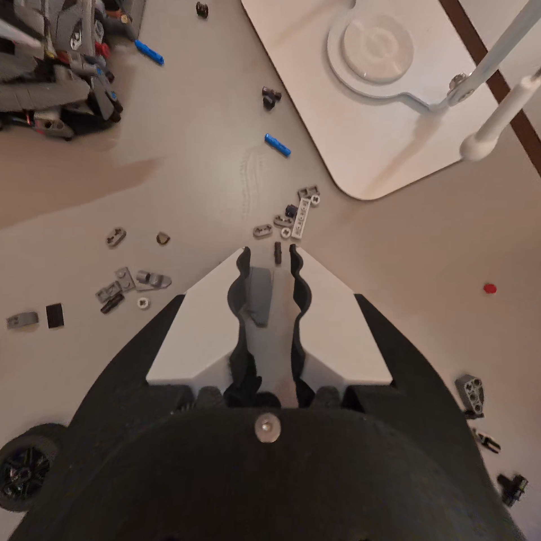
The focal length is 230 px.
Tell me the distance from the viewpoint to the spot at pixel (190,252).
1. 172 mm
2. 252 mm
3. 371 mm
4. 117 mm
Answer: 1
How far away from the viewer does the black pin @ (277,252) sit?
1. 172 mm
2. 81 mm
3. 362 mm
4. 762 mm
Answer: 1
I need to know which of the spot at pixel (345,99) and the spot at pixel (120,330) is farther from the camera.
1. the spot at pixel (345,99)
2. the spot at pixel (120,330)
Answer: 1
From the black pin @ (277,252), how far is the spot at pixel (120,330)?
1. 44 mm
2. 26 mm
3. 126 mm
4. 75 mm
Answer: 3
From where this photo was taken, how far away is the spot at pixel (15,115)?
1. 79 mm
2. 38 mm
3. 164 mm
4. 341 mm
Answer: 3
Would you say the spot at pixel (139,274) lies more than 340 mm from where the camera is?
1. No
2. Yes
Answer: 1
